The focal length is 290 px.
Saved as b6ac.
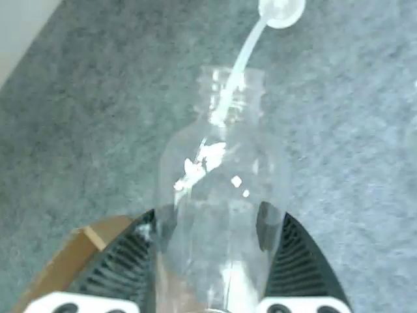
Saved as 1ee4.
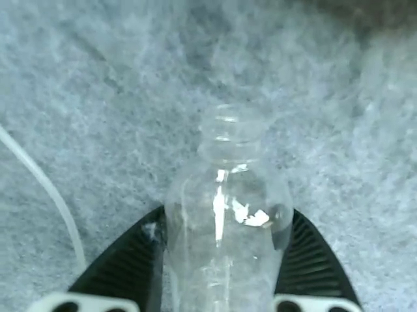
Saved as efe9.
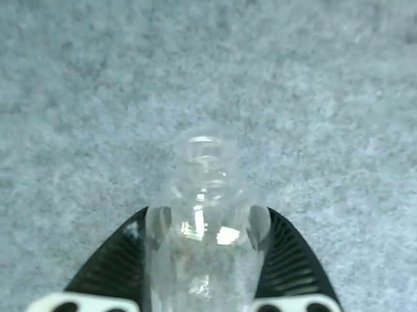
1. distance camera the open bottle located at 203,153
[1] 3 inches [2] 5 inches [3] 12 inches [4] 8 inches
2
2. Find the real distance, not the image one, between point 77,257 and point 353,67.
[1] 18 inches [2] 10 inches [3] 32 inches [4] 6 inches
4
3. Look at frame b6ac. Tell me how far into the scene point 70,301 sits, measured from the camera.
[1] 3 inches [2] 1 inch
1
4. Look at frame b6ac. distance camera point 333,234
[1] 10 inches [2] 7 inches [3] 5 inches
2
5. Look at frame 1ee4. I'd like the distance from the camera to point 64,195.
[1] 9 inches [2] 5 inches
2
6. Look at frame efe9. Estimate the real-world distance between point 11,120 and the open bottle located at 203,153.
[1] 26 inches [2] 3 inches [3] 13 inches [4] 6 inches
2
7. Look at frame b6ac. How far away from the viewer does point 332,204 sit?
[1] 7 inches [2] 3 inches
1
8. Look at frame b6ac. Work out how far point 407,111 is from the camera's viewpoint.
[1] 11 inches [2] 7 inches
2
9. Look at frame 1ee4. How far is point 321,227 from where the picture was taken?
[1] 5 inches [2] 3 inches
1
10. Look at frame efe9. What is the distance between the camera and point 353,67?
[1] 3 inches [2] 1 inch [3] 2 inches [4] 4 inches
4
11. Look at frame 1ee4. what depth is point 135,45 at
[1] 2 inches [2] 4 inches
2
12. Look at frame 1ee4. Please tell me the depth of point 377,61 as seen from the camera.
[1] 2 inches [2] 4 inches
2
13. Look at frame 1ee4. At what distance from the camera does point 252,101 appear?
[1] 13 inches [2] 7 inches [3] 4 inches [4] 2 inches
3
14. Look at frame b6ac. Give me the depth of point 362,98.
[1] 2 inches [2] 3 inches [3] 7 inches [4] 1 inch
3
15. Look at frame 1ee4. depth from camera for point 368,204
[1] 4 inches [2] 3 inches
1
